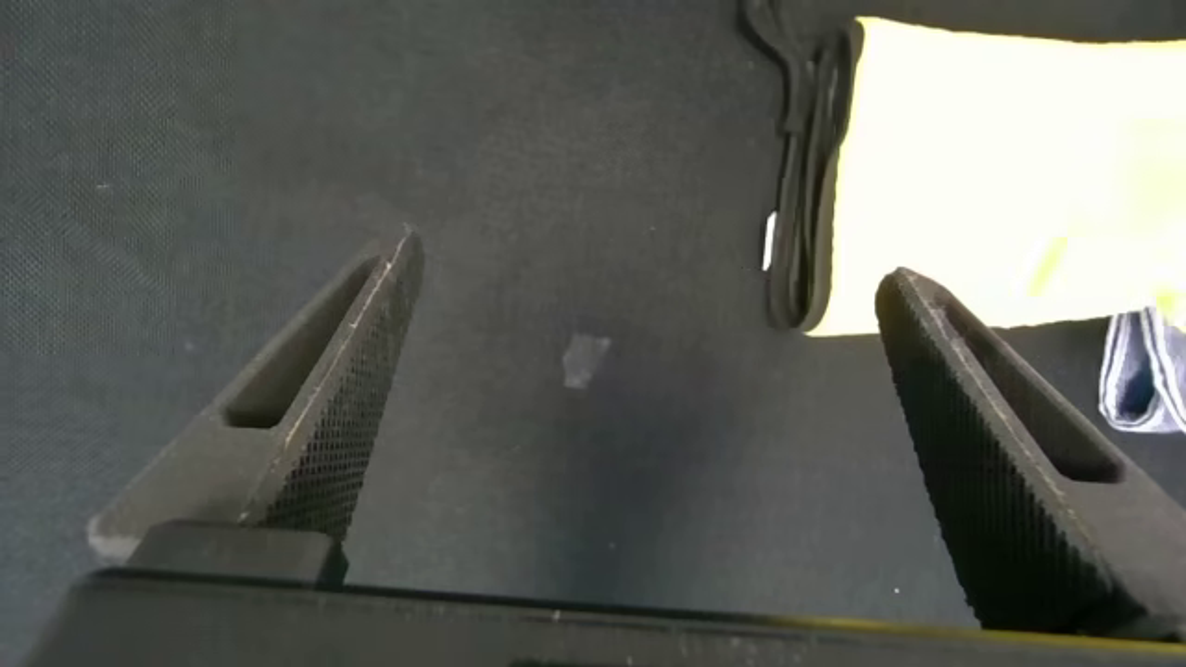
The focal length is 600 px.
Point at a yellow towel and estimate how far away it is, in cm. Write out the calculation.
Position in the image: (1003, 167)
Endpoints: (998, 37), (998, 325)
Apparent size = 325 - 37 = 288 px
Actual size: about 14.7 cm
Distance = focal length * actual size / apparent size = 600 * 14.7 / 288 = 30.6 cm
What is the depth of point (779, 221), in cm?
28.7
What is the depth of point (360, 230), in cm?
24.3
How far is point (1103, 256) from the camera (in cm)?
32.8
